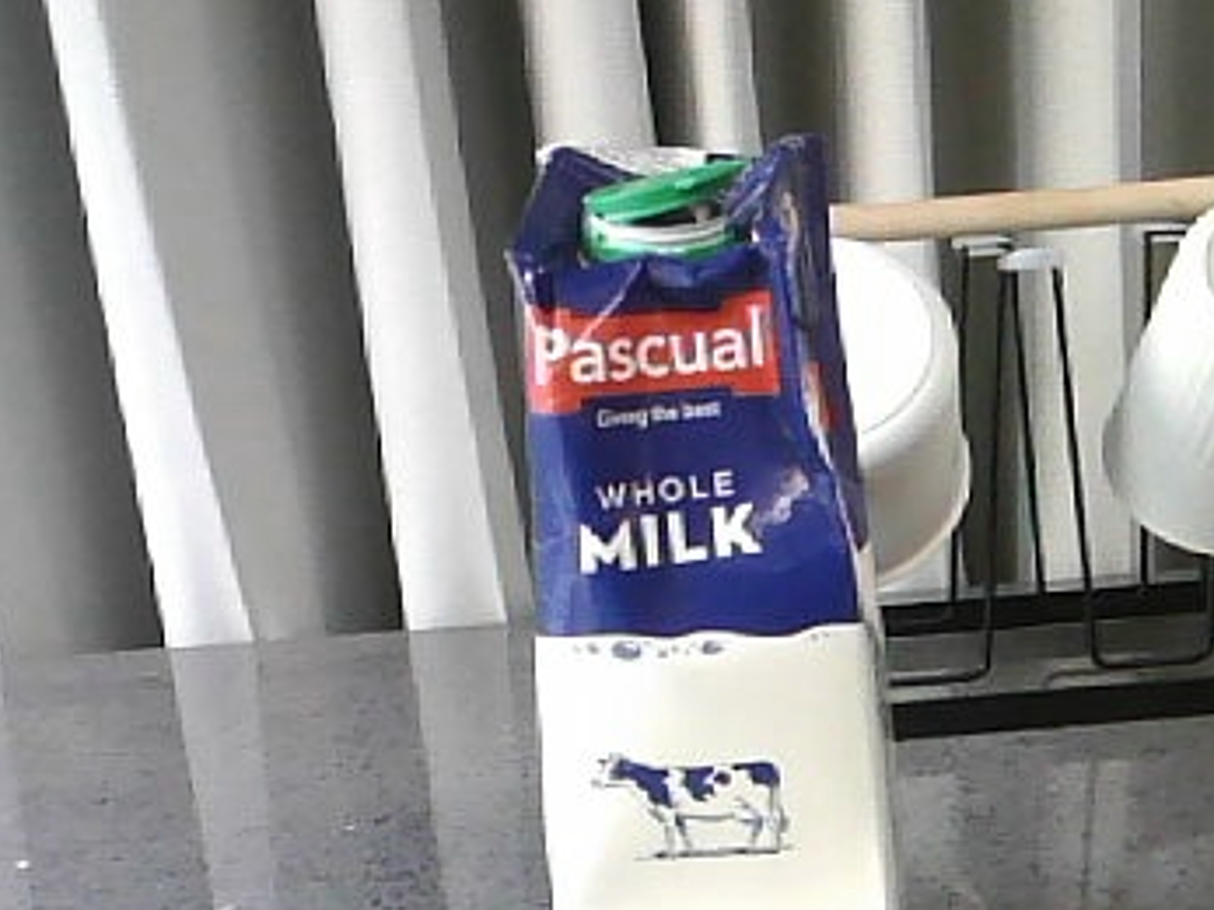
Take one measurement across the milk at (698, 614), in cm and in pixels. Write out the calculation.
True size ≈ 6.5 cm
Edges: (541, 624), (873, 603)
Size in the image = √((873 − 541)² + (624 − 603)²) = 333 px
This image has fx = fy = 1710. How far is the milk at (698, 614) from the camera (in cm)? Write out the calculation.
Distance from the camera = focal length × true size ÷ size in the image = 1710 × 6.5 ÷ 333 = 33.4 cm
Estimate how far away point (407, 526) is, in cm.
75.5
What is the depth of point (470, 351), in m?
0.729
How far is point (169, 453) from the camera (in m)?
0.735
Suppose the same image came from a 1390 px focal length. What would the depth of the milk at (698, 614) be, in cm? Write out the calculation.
Distance from the camera = focal length × true size ÷ size in the image = 1390 × 6.5 ÷ 333 = 27.1 cm
